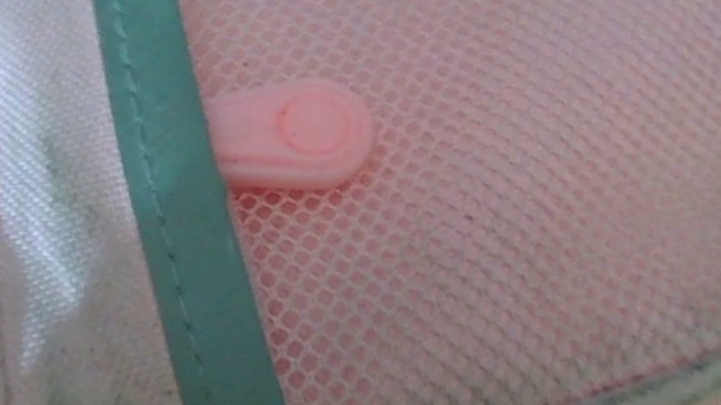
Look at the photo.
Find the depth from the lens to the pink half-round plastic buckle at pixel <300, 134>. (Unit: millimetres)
Approx. 75 millimetres

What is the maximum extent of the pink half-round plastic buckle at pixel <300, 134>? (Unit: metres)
Approx. 0.019 metres

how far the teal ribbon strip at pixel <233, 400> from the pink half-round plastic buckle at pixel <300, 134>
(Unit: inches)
Approx. 1.3 inches

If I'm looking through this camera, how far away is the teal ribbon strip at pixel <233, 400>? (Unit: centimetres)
Approx. 6.8 centimetres

